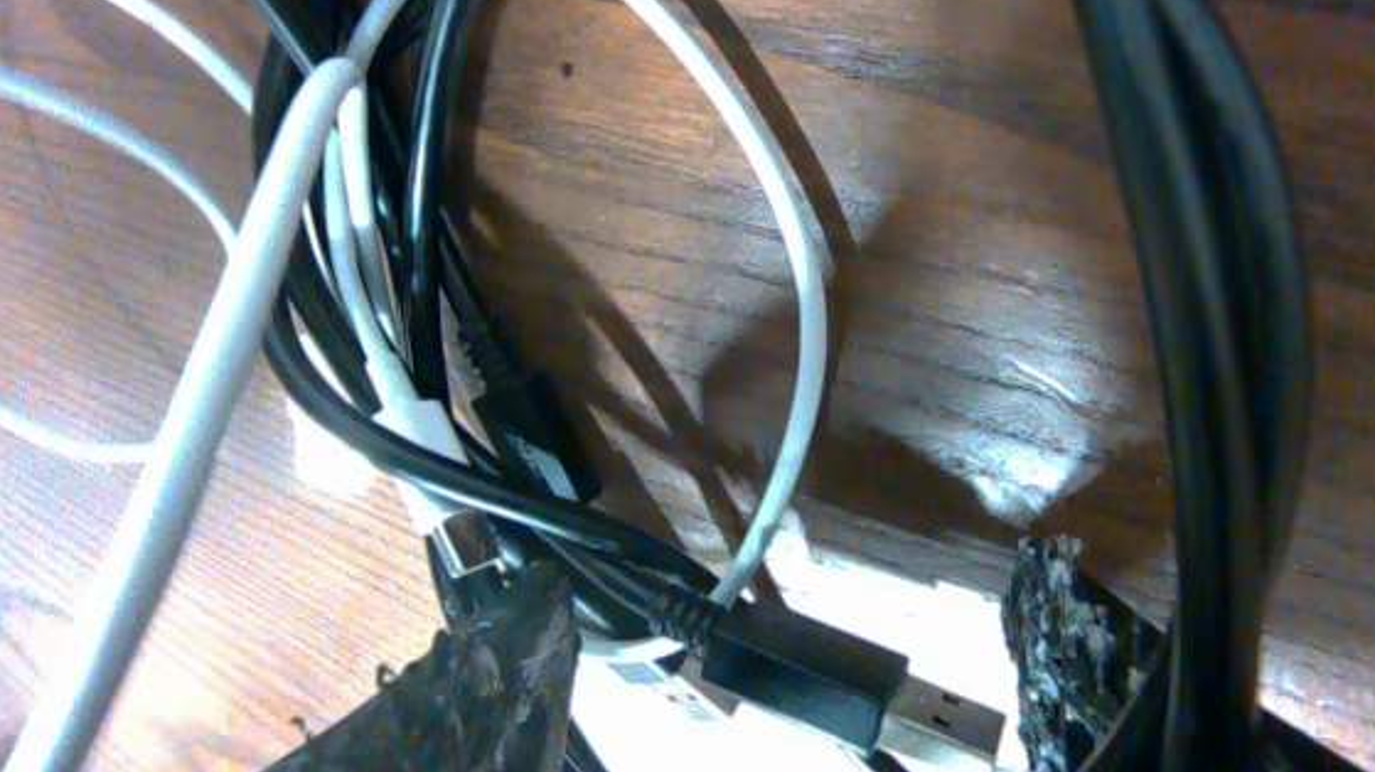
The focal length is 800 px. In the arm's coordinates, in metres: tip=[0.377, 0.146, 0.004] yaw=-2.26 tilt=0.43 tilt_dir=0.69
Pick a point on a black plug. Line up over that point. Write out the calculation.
Black plug: at (808, 677)
Going straight down, the gripper lands at: (794, 609)
Gap right in the picture: about 0.004 m
Gap up in the picture: about -0.006 m
Picture right, in the arm's axes = (cos(yaw), sin(yaw)) = (cos(-2.26), sin(-2.26)) = (-0.636, -0.772)
Picture up, in the arm's axes = (-sin(yaw), cos(yaw)) = (0.772, -0.636)
Move = gap right * picture right + gap up * picture up = 0.004 * (-0.636, -0.772) + (-0.006) * (0.772, -0.636) = (-0.007, 0.001) m
Goal = tip + move = (0.377, 0.146) + (-0.007, 0.001) = (0.370, 0.147) m
Length of the move = sqrt((-0.007)^2 + 0.001^2) = 0.007 m
Lined up already (within 0.02 m)? 0.007 < 0.02, so yes
